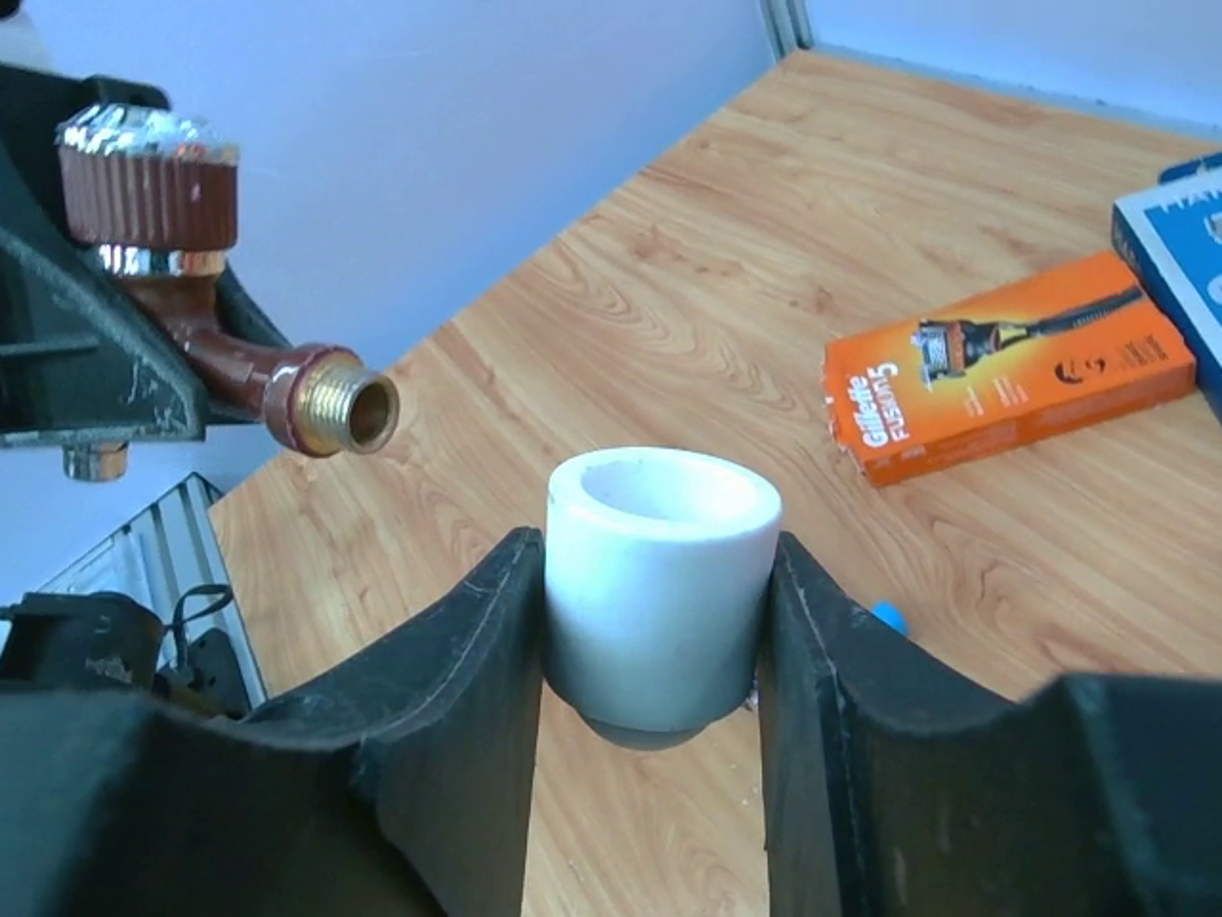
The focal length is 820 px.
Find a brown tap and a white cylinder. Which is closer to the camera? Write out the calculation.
Brown tap: pixel (149, 170), depth ≈ 18.5 cm
White cylinder: pixel (650, 545), depth ≈ 10.4 cm
Depths: 10.4 < 18.5
Answer: white cylinder
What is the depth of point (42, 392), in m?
0.206
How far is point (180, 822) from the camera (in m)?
0.039
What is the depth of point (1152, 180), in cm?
53.0
